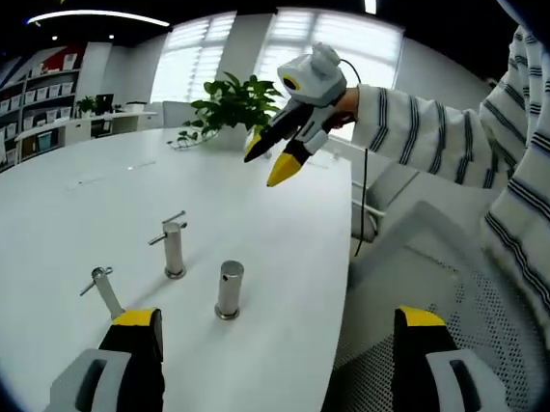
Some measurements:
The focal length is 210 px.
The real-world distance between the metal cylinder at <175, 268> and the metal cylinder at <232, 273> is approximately 91 millimeters.
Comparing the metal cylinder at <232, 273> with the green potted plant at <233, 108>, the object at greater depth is the green potted plant.
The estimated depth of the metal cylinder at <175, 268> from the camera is 207 millimeters.
